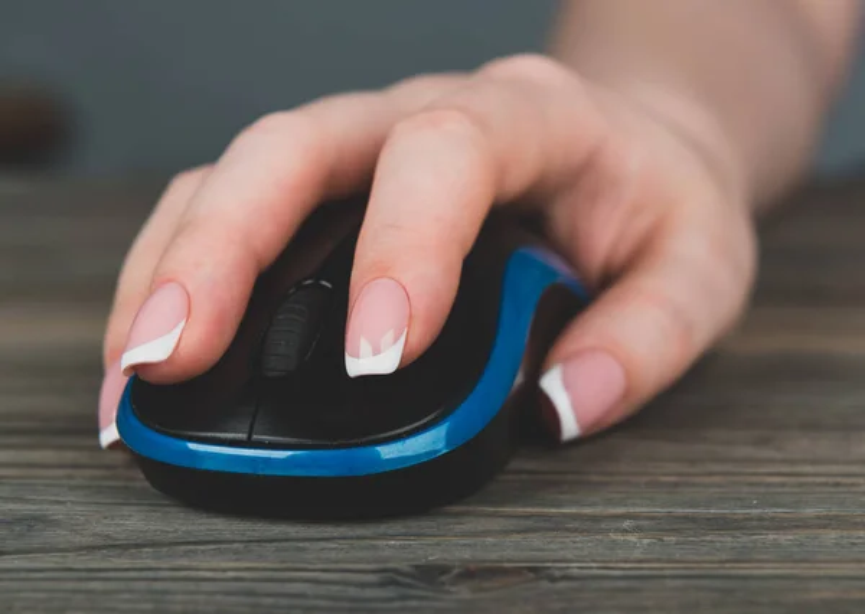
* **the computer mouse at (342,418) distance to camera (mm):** 239
